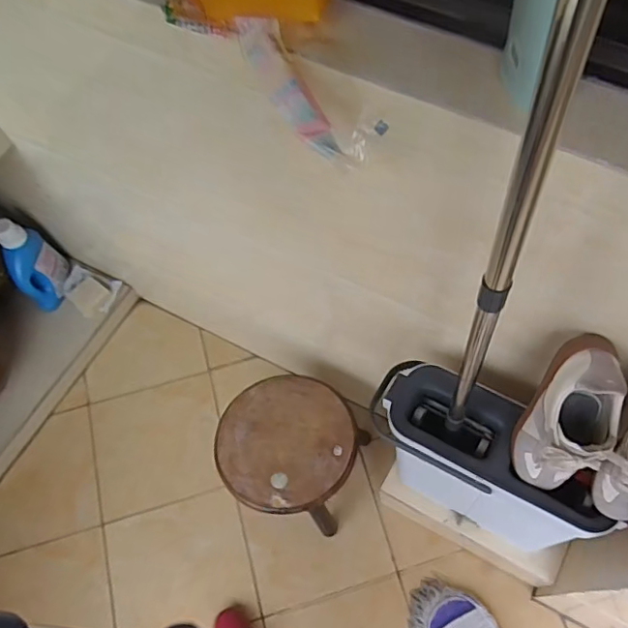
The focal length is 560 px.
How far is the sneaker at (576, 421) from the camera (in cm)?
68.4
